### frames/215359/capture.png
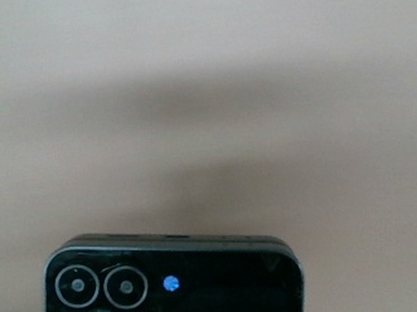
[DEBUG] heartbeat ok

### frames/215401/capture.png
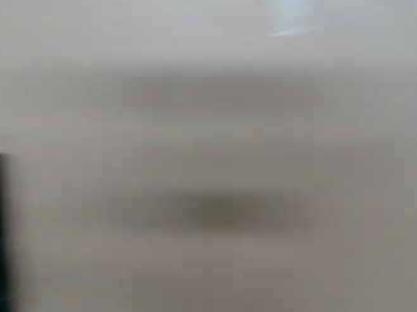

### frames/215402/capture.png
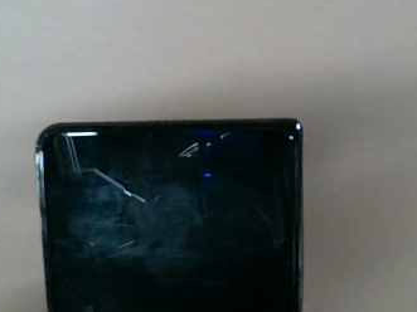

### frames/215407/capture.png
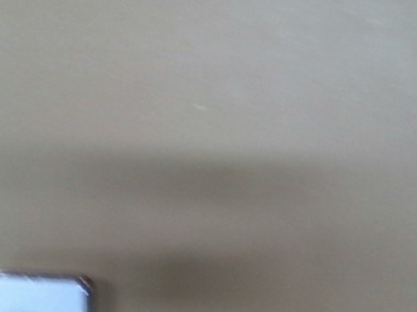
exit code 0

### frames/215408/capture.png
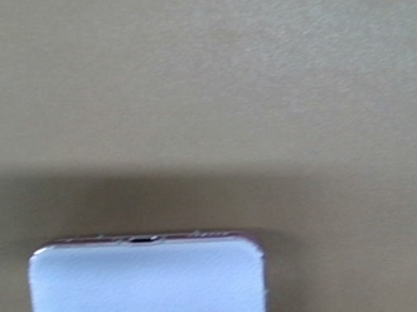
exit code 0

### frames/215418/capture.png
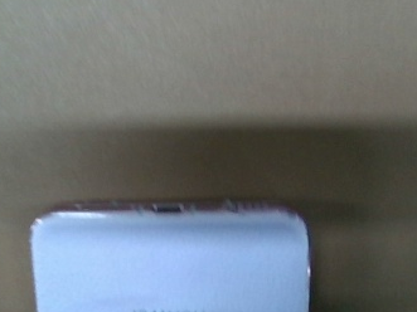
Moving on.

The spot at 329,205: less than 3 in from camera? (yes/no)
no
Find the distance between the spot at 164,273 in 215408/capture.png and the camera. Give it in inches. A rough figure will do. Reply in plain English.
The depth of the spot at 164,273 in 215408/capture.png is 5 in.
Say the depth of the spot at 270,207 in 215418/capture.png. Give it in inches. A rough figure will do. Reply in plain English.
The z-distance from the camera to the spot at 270,207 in 215418/capture.png is 5 in.
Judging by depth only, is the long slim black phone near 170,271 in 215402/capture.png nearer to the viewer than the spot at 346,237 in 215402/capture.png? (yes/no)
yes
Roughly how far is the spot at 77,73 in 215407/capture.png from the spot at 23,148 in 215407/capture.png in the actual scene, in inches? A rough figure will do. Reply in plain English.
The segment joining the spot at 77,73 in 215407/capture.png and the spot at 23,148 in 215407/capture.png has a length of 3 in.
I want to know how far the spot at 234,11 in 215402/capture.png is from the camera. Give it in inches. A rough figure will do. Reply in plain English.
The spot at 234,11 in 215402/capture.png lies at roughly 8 in from the camera.
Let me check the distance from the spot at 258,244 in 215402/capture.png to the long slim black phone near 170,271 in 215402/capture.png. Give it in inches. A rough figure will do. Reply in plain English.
The spot at 258,244 in 215402/capture.png and the long slim black phone near 170,271 in 215402/capture.png sit about 1 in from each other.
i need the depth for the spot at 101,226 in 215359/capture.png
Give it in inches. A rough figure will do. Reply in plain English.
As far as I can tell, the spot at 101,226 in 215359/capture.png is 12 in from the camera.
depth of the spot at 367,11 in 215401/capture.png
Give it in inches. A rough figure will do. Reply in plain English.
The spot at 367,11 in 215401/capture.png lies at roughly 13 in from the camera.
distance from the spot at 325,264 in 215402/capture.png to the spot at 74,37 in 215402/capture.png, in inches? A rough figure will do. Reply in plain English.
The estimated distance from the spot at 74,37 in 215402/capture.png to the spot at 325,264 in 215402/capture.png is 6 in.
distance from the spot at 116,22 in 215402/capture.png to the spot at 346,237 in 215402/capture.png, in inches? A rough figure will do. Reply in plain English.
The Euclidean distance from the spot at 116,22 in 215402/capture.png to the spot at 346,237 in 215402/capture.png measures 6 in.
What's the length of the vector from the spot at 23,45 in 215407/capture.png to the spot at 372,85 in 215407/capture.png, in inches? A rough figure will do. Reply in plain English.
The spot at 372,85 in 215407/capture.png lies at a distance from the spot at 23,45 in 215407/capture.png of about 9 in.
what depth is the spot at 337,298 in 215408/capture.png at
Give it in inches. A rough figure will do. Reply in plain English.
The z-distance from the camera to the spot at 337,298 in 215408/capture.png is 6 in.
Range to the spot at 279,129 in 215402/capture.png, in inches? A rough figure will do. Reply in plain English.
From where the picture was taken, the spot at 279,129 in 215402/capture.png is about 5 in away.
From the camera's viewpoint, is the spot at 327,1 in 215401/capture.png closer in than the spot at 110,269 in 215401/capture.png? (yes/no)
yes
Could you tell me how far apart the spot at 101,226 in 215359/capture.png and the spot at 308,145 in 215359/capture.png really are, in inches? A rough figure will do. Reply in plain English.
Straight-line distance, the spot at 101,226 in 215359/capture.png to the spot at 308,145 in 215359/capture.png: 6 in.
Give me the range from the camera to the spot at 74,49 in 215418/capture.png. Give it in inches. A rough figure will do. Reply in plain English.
Measured from the camera, the spot at 74,49 in 215418/capture.png is 5 in away.
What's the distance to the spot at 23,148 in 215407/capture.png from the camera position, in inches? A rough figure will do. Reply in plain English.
The spot at 23,148 in 215407/capture.png lies at roughly 14 in from the camera.
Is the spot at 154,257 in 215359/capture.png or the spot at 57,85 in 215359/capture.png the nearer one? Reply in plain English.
From the camera's viewpoint, the closer of the spot at 154,257 in 215359/capture.png and the spot at 57,85 in 215359/capture.png is the spot at 154,257 in 215359/capture.png.
